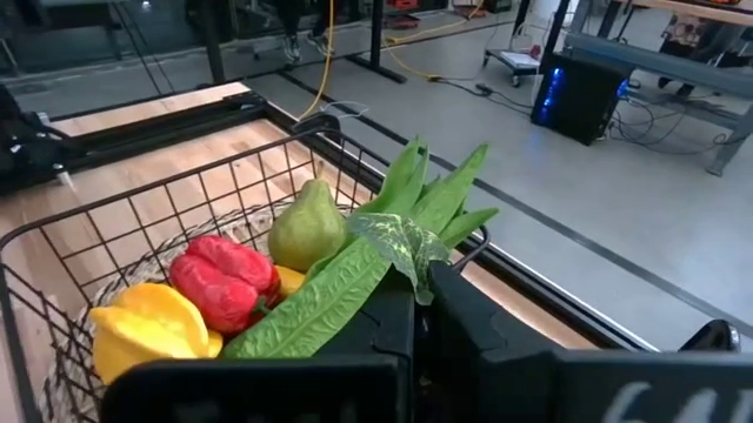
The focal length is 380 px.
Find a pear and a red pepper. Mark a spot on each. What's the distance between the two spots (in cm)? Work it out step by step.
Pear: at (307, 234), depth: about 35.4 cm
Red pepper: at (224, 275), depth: about 29.2 cm
Offset in the image plane: about 5.9 cm
Depth offset = 35.4 - 29.2 = 6.2 cm
Straight-line distance = sqrt(offset in the image plane^2 + depth offset^2) = sqrt(5.9^2 + 6.2^2) = 8.6 cm
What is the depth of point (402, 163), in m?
0.335
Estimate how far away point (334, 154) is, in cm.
59.4
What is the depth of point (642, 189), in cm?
211.6
